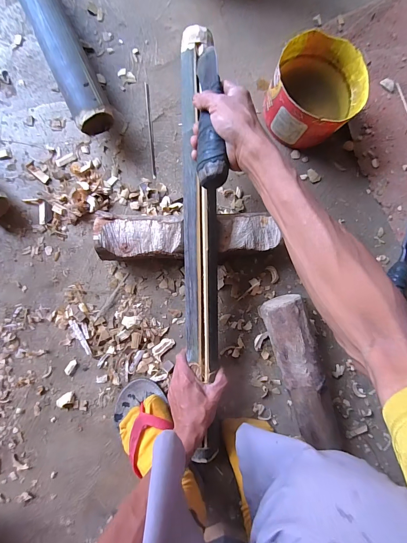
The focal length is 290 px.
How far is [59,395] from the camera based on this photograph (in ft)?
1.645

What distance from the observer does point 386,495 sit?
0.171 m

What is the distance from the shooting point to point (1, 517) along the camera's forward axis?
482 mm

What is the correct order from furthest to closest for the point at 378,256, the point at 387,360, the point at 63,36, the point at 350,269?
the point at 378,256
the point at 63,36
the point at 350,269
the point at 387,360

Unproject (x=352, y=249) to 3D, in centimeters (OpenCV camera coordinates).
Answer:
(13.7, -2.0, 26.6)

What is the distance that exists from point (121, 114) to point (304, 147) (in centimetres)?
34.1

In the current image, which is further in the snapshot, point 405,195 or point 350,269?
point 405,195

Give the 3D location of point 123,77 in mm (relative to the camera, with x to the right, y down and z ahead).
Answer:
(-146, -352, 526)

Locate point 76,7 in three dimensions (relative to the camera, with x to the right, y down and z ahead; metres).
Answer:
(-0.227, -0.472, 0.520)

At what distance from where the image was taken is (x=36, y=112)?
509 mm

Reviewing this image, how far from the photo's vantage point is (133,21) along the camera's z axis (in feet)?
1.745

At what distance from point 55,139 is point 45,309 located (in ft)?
0.979

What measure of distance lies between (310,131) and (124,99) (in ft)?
1.095

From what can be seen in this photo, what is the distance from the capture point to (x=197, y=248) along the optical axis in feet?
1.436

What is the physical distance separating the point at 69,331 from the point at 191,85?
1.434ft

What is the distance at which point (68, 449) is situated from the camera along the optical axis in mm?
494

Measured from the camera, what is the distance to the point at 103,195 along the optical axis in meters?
0.513

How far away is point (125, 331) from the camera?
50.7 cm

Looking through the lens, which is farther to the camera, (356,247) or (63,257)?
(63,257)

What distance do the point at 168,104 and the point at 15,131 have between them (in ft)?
0.889

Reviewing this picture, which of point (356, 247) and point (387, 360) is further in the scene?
point (356, 247)

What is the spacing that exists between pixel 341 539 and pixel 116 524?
0.250 m

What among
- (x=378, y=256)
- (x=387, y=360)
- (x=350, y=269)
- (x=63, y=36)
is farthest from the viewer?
(x=378, y=256)
